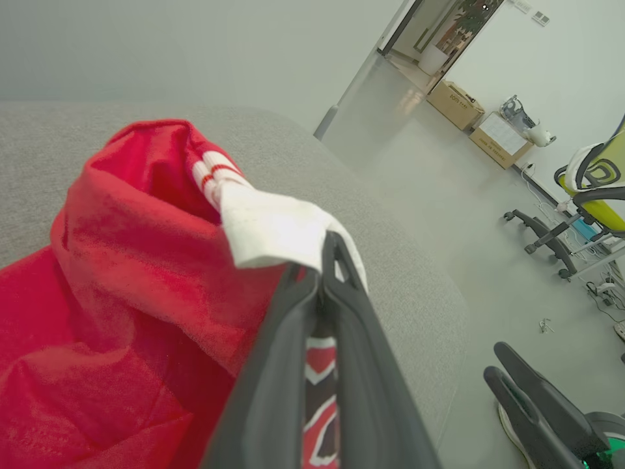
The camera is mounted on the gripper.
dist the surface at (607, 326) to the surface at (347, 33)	2.3 m
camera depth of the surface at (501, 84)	3.1 m
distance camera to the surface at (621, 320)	2.1 m
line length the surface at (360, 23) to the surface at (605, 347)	2.1 m
